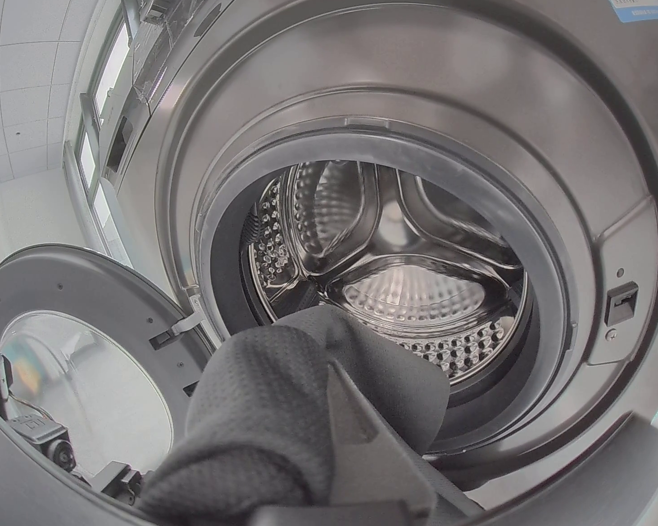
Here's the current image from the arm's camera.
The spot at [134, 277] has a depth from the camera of 23.1 cm.
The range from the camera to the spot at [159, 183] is 19.5 cm.
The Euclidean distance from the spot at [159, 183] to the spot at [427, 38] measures 25.5 cm.
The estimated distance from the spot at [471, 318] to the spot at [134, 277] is 55.8 cm.
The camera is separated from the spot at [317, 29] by 8.5 cm.
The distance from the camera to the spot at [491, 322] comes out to 39.1 cm.
